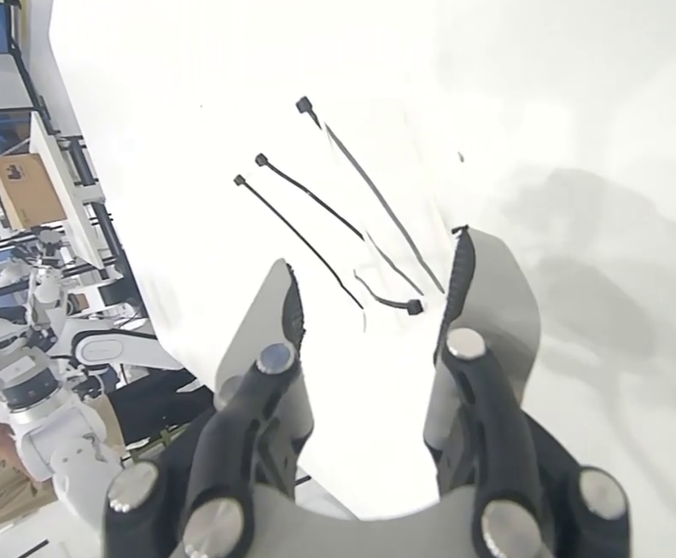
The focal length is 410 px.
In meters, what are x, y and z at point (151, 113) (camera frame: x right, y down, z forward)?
(-0.181, -0.168, 0.398)

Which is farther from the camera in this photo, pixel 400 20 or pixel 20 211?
pixel 20 211

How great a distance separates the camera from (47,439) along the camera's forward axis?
0.606 meters

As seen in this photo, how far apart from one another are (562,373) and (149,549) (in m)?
0.135

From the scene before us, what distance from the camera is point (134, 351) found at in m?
1.890

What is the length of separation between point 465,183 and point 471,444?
0.344 feet

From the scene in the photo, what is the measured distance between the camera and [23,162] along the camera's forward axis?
1.643 m

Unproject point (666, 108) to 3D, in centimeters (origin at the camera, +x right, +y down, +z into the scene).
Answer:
(8.5, -4.4, 8.9)

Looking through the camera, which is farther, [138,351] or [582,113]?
[138,351]

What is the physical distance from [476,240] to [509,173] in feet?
0.147

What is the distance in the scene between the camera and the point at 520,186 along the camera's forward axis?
127 millimetres

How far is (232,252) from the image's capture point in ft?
1.194

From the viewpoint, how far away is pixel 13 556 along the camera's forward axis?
4.555 meters

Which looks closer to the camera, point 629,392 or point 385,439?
point 629,392

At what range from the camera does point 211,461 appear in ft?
0.228

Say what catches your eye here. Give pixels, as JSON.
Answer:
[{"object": "zip ties", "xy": [335, 214]}]

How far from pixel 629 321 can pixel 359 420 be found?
0.198 metres

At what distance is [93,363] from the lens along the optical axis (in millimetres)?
1794
